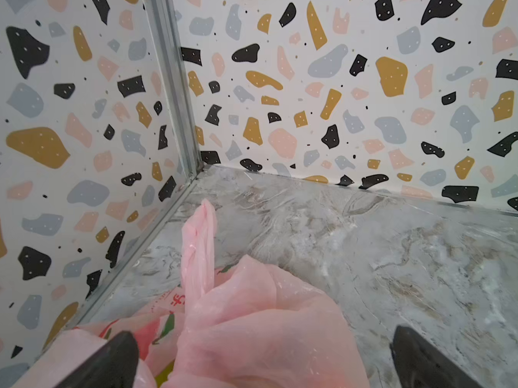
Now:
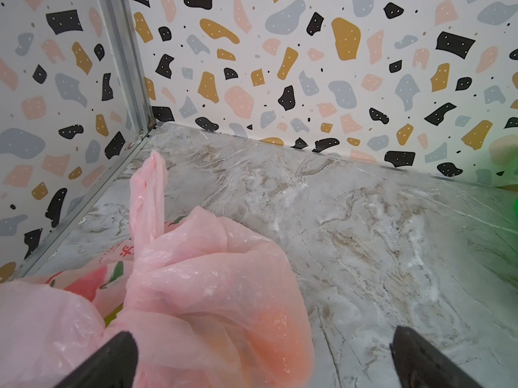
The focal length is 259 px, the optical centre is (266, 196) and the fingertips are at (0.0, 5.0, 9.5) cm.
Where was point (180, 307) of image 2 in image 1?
[231, 370]
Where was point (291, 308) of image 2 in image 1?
[351, 377]
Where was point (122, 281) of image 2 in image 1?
[174, 337]
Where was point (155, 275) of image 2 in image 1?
[206, 333]
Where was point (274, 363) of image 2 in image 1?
out of view
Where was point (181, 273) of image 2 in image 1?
[232, 333]
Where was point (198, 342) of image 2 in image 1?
out of view
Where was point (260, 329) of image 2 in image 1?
out of view
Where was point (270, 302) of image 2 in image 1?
[328, 369]
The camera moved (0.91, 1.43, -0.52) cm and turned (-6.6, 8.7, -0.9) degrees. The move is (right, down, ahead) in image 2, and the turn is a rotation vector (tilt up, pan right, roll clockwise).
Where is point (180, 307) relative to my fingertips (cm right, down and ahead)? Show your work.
In image 1: (231, 370)
Lens distortion: small, but non-square pixels can throw off triangulation
Depth by eye ~ 18.5 cm
Right of the camera ~ -6.1 cm
Down from the camera ~ 7.5 cm
Offset = (right, down, depth) - fingertips = (-6.1, 7.5, 18.5) - (0.0, 5.0, 9.5) = (-6.1, 2.5, 9.0) cm
If I closed now, would that point be between the fingertips? no
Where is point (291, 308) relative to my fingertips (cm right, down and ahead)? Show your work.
In image 1: (351, 377)
Lens distortion: small, but non-square pixels can throw off triangulation
Depth by eye ~ 21.0 cm
Right of the camera ~ 2.0 cm
Down from the camera ~ 8.6 cm
Offset = (right, down, depth) - fingertips = (2.0, 8.6, 21.0) - (0.0, 5.0, 9.5) = (2.0, 3.6, 11.5) cm
If I closed now, would that point be between the fingertips? no
